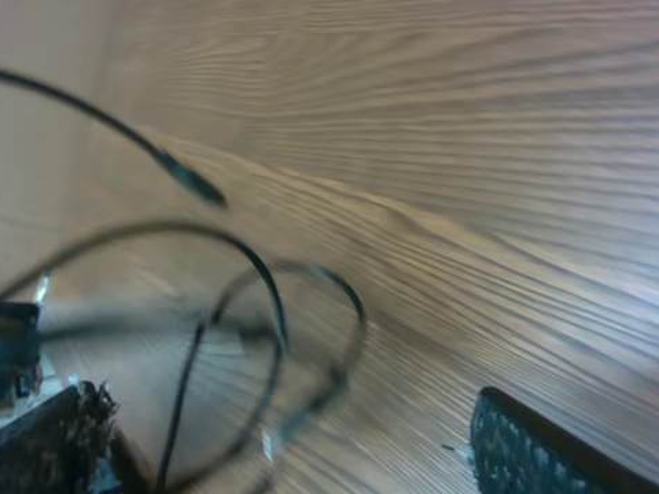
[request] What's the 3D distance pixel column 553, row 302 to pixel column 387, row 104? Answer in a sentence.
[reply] Between pixel column 553, row 302 and pixel column 387, row 104, the distance is 0.176 m.
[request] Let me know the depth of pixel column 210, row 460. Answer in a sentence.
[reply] Relative to the camera, pixel column 210, row 460 sits at a depth of 0.401 m.
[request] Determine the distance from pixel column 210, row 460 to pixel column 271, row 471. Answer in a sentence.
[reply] The distance of pixel column 210, row 460 from pixel column 271, row 471 is about 0.083 m.
